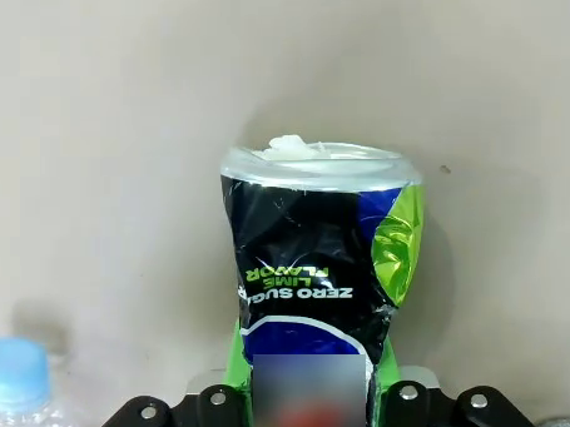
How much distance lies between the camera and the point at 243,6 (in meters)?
0.142

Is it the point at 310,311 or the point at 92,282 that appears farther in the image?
the point at 92,282

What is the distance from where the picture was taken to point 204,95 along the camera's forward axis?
0.489 ft

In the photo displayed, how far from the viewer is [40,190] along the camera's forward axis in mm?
158

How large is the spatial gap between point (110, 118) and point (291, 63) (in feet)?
0.216

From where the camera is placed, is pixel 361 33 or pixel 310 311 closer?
pixel 310 311

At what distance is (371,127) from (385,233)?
5.3 centimetres

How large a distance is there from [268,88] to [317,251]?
6.5 cm

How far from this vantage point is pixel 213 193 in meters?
0.157

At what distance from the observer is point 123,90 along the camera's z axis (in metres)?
0.149

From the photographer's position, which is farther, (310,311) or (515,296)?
(515,296)

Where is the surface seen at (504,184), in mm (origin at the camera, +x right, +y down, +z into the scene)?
(80, -11, 154)

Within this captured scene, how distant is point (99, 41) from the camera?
145 millimetres

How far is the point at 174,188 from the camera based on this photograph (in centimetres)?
15.7

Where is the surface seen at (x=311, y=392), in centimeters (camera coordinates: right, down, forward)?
(0.6, 4.5, 10.8)

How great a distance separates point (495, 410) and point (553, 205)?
0.097 metres

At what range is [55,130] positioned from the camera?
152mm
